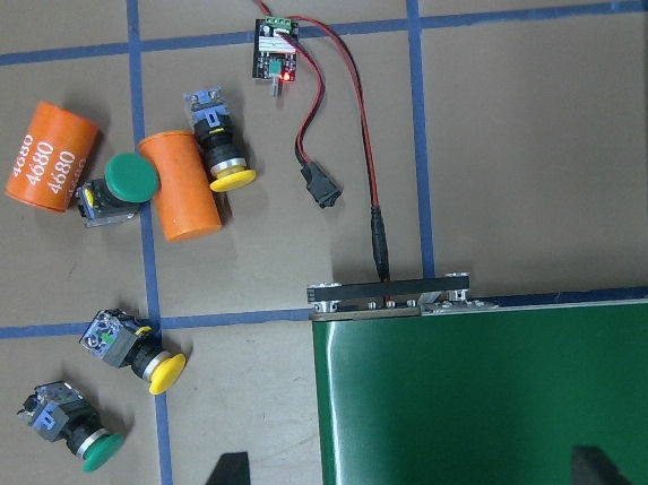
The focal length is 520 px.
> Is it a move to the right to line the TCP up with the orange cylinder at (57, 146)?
No
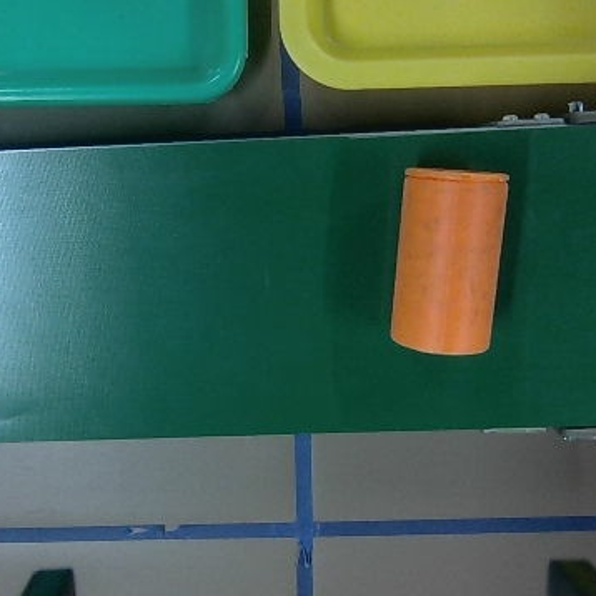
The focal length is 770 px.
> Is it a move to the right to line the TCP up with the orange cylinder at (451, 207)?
Yes
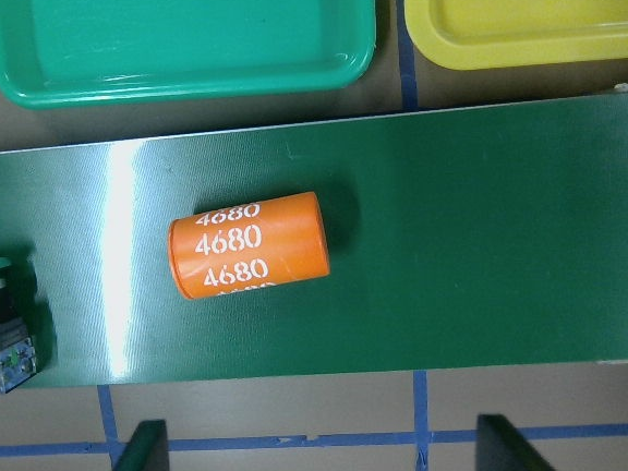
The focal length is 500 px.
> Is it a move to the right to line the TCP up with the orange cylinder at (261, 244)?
No
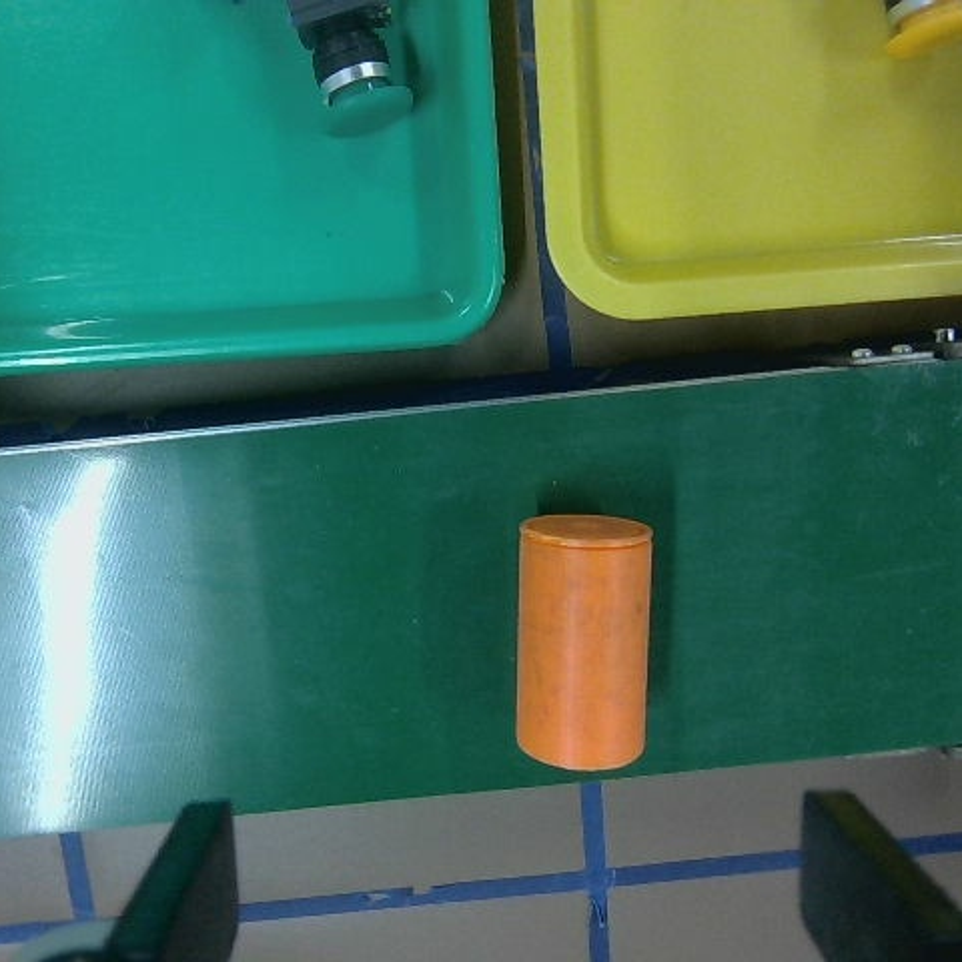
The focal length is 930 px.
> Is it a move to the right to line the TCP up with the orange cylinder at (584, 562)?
Yes
